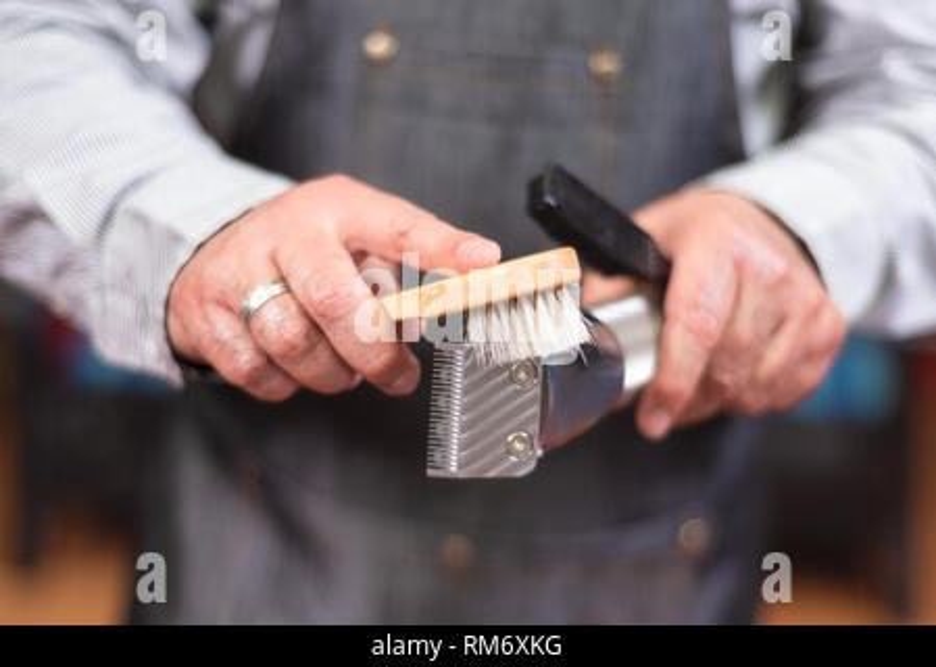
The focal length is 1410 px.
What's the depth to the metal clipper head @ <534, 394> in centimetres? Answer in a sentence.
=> The camera sees the metal clipper head @ <534, 394> at a depth of 48.6 cm.
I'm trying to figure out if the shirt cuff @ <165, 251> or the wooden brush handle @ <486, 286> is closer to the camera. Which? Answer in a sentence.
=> Of the shirt cuff @ <165, 251> and the wooden brush handle @ <486, 286>, nearest the camera position is the wooden brush handle.
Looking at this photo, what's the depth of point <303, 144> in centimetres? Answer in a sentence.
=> Relative to the camera, point <303, 144> sits at a depth of 66.0 cm.
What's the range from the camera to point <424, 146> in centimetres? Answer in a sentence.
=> Point <424, 146> sits 64.4 cm from the camera.
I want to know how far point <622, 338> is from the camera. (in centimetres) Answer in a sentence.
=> Seen from the camera, point <622, 338> lies at a depth of 54.2 cm.
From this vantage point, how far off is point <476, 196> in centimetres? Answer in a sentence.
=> Point <476, 196> appears at a camera distance of 64.2 cm.
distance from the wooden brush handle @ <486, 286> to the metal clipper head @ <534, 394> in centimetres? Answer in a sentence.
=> The 3D distance between the wooden brush handle @ <486, 286> and the metal clipper head @ <534, 394> comes to 4.9 cm.
